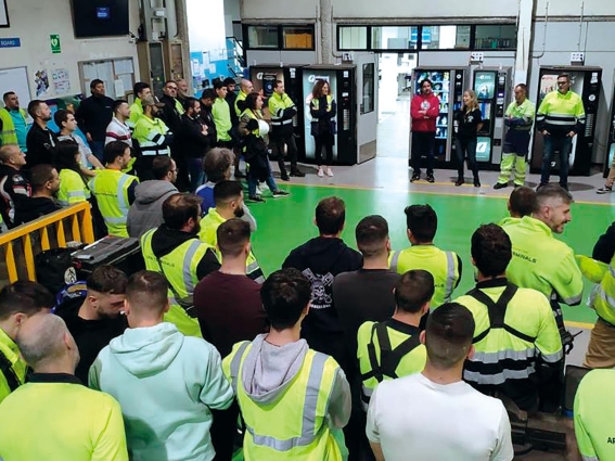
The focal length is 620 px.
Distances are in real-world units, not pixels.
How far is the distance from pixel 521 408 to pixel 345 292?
1047mm

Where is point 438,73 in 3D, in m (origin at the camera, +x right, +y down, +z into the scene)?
(2.38, -2.85, 11.06)

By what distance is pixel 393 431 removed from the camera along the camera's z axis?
2.19 m

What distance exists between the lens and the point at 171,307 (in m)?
3.99

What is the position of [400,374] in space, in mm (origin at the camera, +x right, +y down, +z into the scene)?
(404, 624, 2653)

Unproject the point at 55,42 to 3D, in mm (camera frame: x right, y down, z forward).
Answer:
(-3963, -2966, 10058)

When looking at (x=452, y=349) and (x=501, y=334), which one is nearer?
(x=452, y=349)

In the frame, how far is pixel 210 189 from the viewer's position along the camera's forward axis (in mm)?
5711

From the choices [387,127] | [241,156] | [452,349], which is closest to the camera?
[452,349]

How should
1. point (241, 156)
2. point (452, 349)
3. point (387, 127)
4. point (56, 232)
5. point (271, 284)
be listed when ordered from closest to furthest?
point (452, 349), point (271, 284), point (56, 232), point (241, 156), point (387, 127)

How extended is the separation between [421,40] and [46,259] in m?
10.1

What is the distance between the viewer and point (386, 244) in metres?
3.32

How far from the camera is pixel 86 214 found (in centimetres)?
527

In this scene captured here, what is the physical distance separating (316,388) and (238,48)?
1580 centimetres

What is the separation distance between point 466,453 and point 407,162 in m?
10.4

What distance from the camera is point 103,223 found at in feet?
20.7

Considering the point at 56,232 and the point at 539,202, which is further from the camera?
the point at 56,232

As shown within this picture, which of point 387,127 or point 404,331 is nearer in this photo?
point 404,331

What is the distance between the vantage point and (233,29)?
1712 cm

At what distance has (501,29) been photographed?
12.0m

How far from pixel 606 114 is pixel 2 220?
993 centimetres

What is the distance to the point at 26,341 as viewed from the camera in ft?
7.70

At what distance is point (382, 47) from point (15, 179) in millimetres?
9262
